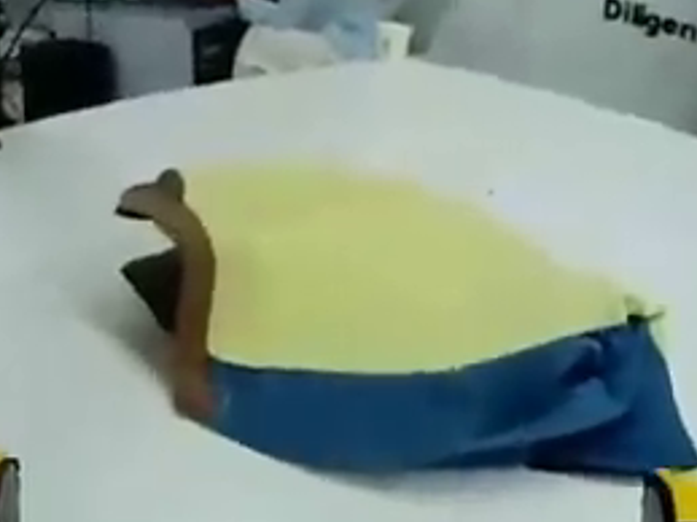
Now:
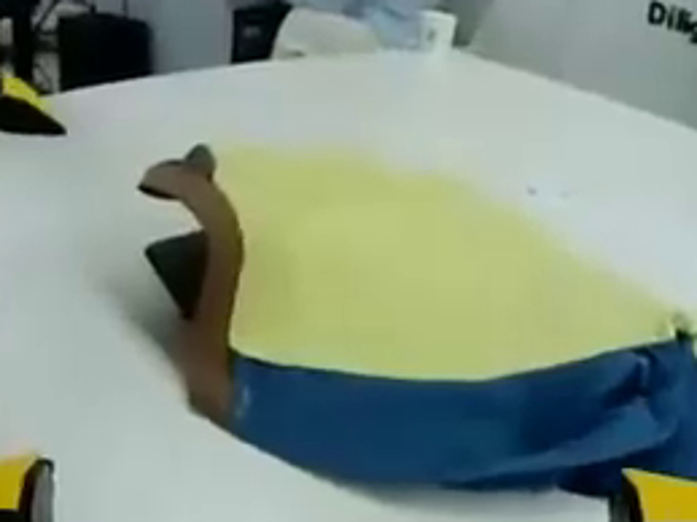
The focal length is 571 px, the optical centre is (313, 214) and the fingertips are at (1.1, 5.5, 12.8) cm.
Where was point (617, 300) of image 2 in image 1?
[573, 288]
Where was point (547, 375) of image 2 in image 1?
[507, 362]
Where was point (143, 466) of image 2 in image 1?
[131, 470]
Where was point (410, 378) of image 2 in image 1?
[379, 372]
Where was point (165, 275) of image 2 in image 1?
[144, 292]
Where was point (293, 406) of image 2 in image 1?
[272, 405]
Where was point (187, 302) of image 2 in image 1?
[166, 316]
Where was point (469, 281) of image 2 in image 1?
[431, 280]
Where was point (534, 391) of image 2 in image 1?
[495, 377]
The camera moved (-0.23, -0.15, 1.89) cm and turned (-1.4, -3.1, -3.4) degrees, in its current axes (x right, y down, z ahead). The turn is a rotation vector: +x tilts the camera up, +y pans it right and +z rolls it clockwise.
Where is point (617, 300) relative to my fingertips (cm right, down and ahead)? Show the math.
Same point in image 1: (573, 288)
Lens distortion: too large to triangulate
Depth by eye ≈ 27.3 cm
Right of the camera ≈ 16.3 cm
Down from the camera ≈ 4.6 cm
Offset = (right, down, depth) − fingertips = (16.3, 4.6, 27.3) − (1.1, 5.5, 12.8) = (15.2, -0.9, 14.5) cm
Between the fingers? no
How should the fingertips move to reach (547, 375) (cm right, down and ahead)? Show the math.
Same point in image 1: (507, 362)
Lens distortion: too large to triangulate
Depth by eye ≈ 24.3 cm
Right of the camera ≈ 10.9 cm
Down from the camera ≈ 7.5 cm
Offset = (right, down, depth) − fingertips = (10.9, 7.5, 24.3) − (1.1, 5.5, 12.8) = (9.8, 2.0, 11.5) cm
Between the fingers? no
